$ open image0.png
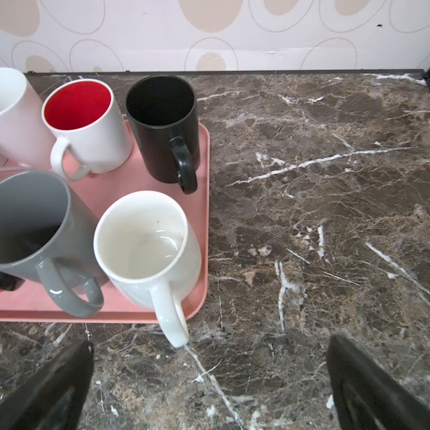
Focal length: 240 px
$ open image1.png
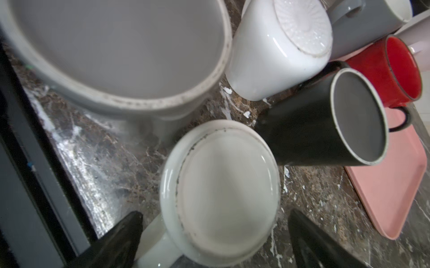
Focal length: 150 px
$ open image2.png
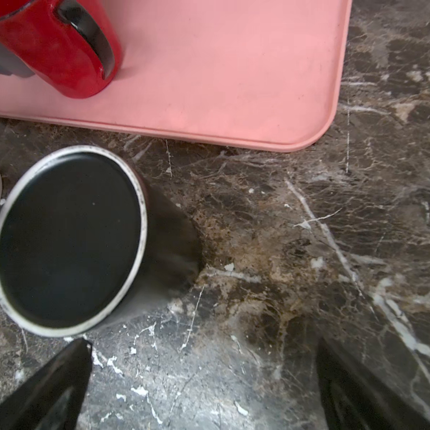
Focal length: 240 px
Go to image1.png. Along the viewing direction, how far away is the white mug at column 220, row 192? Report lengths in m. approx. 0.086 meters
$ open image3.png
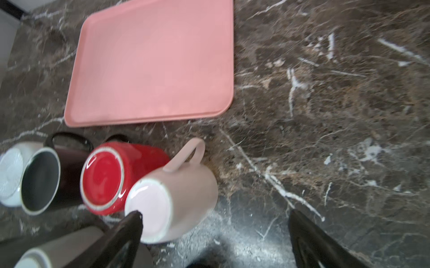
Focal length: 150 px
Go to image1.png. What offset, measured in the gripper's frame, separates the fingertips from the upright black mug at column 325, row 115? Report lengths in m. 0.085 meters right, 0.047 meters up, 0.047 meters forward
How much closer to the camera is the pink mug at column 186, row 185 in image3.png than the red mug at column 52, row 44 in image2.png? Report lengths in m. 0.031 meters
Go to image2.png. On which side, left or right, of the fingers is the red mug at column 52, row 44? left
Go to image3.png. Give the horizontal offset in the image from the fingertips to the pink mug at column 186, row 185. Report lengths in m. 0.030 meters left
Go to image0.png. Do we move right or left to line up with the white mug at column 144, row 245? left
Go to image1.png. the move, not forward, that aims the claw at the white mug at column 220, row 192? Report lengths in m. 0.003 meters right, 0.020 meters up
